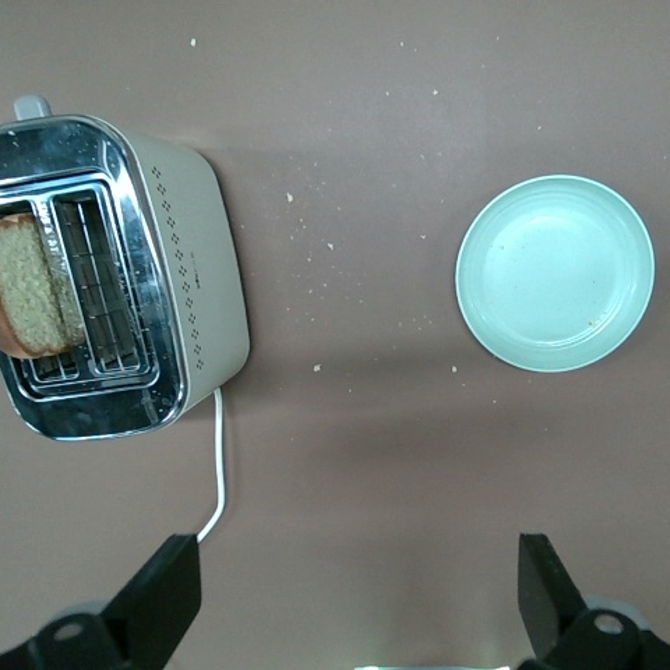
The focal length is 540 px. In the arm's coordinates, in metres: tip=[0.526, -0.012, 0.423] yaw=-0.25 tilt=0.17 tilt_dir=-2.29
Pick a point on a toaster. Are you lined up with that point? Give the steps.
Toaster: at (126, 205)
Going straight down, the gripper lands at: (415, 305)
Offset right in the image ≈ -0.205 m
Offset up in the image ≈ 0.107 m
Image right, in the arm's axes = (cos(yaw), sin(yaw)) = (cos(-0.25), sin(-0.25)) = (0.969, -0.247)
Image up, in the arm's axes = (-sin(yaw), cos(yaw)) = (0.247, 0.969)
Move = offset right × image right + offset up × image up = -0.205 × (0.969, -0.247) + 0.107 × (0.247, 0.969) = (-0.172, 0.154) m
New position = tip + move = (0.526, -0.012) + (-0.172, 0.154) = (0.354, 0.142) m
Distance to move = √((-0.172)² + 0.154²) = 0.231 m
Lined up (within 0.02 m)? 0.231 ≥ 0.02, so no
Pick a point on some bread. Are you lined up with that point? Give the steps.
Bread: at (20, 299)
Going straight down, the gripper lands at: (415, 305)
Offset right in the image ≈ -0.274 m
Offset up in the image ≈ 0.043 m
Image right, in the arm's axes = (cos(yaw), sin(yaw)) = (cos(-0.25), sin(-0.25)) = (0.969, -0.247)
Image up, in the arm's axes = (-sin(yaw), cos(yaw)) = (0.247, 0.969)
Move = offset right × image right + offset up × image up = -0.274 × (0.969, -0.247) + 0.043 × (0.247, 0.969) = (-0.255, 0.109) m
New position = tip + move = (0.526, -0.012) + (-0.255, 0.109) = (0.271, 0.097) m
Distance to move = √((-0.255)² + 0.109²) = 0.277 m
Lined up (within 0.02 m)? 0.277 ≥ 0.02, so no
